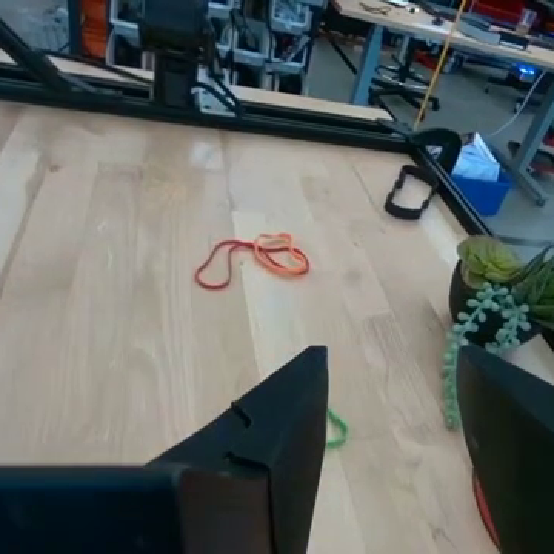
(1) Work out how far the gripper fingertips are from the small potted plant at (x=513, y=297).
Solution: About 34.2 cm from the small potted plant at (x=513, y=297).
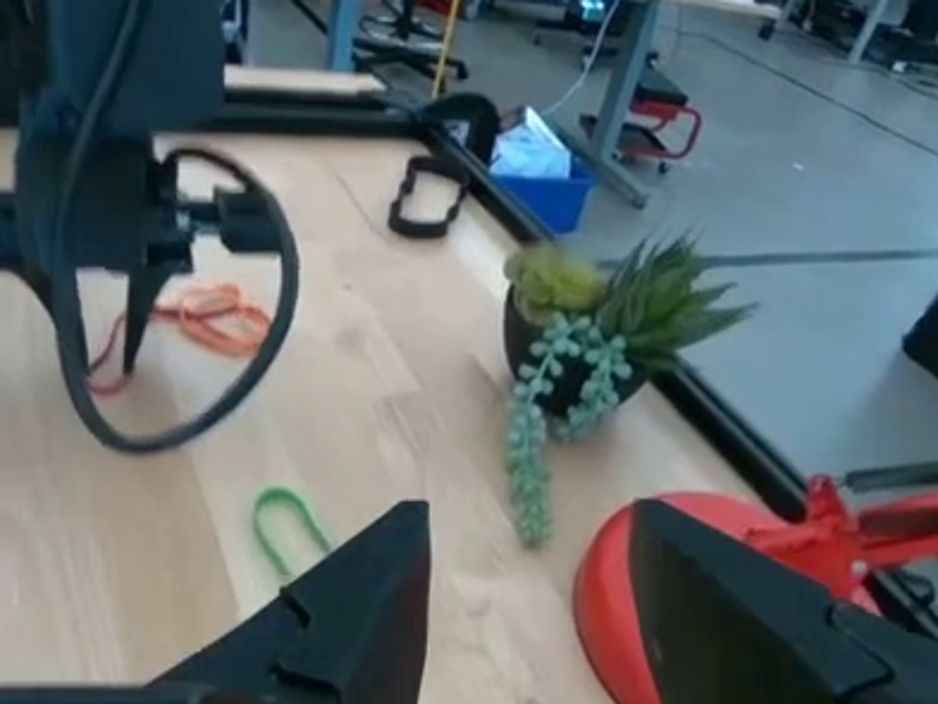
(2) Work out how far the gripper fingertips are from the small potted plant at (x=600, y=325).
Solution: About 32.4 cm from the small potted plant at (x=600, y=325).
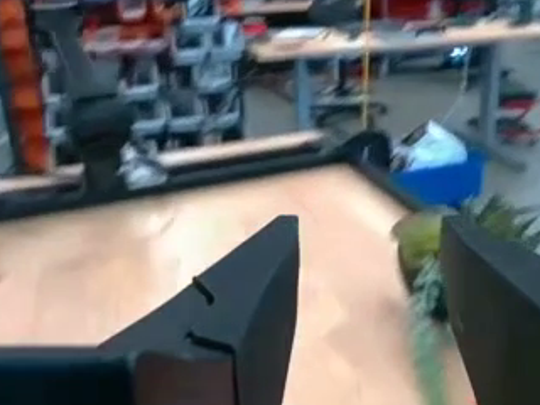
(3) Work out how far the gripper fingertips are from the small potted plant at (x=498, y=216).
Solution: About 37.8 cm from the small potted plant at (x=498, y=216).
